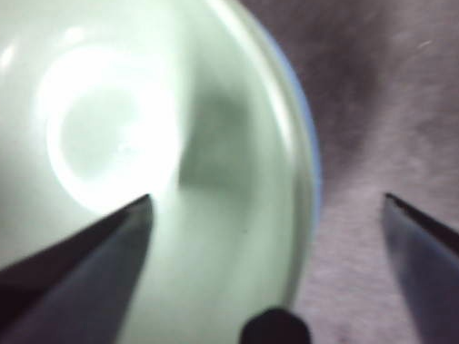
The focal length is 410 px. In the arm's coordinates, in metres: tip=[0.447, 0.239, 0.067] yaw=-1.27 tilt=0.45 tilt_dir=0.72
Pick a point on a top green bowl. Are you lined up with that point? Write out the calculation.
Top green bowl: at (107, 135)
Where the gripper would land: (272, 222)
Error right in the picture ≈ -0.068 m
Error up in the picture ≈ 0.025 m
Picture right, in the arm's axes = (cos(yaw), sin(yaw)) = (cos(-1.27), sin(-1.27)) = (0.296, -0.955)
Picture up, in the arm's axes = (-sin(yaw), cos(yaw)) = (0.955, 0.296)
Move = error right * picture right + error up * picture up = -0.068 * (0.296, -0.955) + 0.025 * (0.955, 0.296) = (0.004, 0.072) m
Target = tip + move = (0.447, 0.239) + (0.004, 0.072) = (0.451, 0.311) m
Distance to move = sqrt(0.004^2 + 0.072^2) = 0.072 m
Lined up (within 0.02 m)? 0.072 >= 0.02, so no
